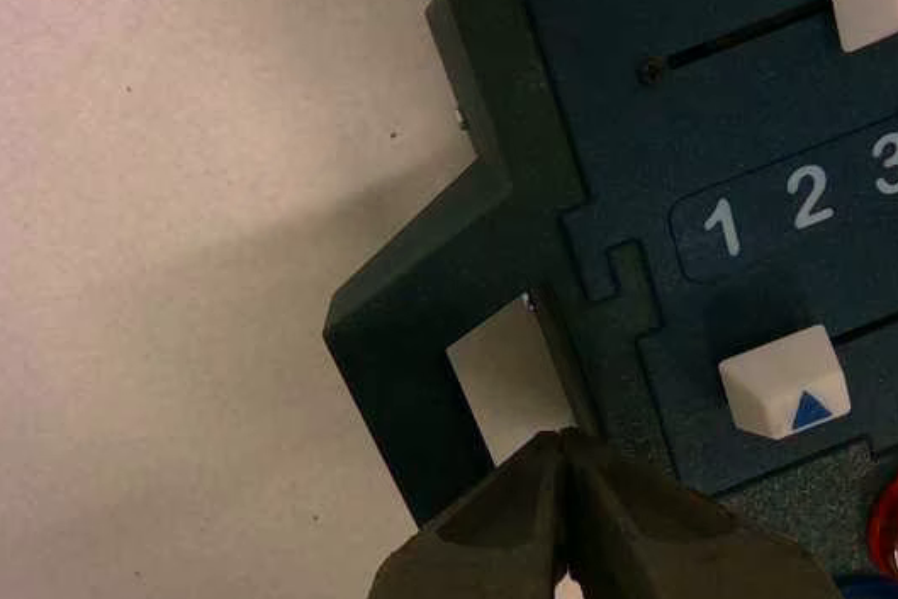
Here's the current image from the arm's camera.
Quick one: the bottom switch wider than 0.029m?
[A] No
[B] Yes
[A]
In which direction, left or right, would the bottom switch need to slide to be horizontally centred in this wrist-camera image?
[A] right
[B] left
[B]
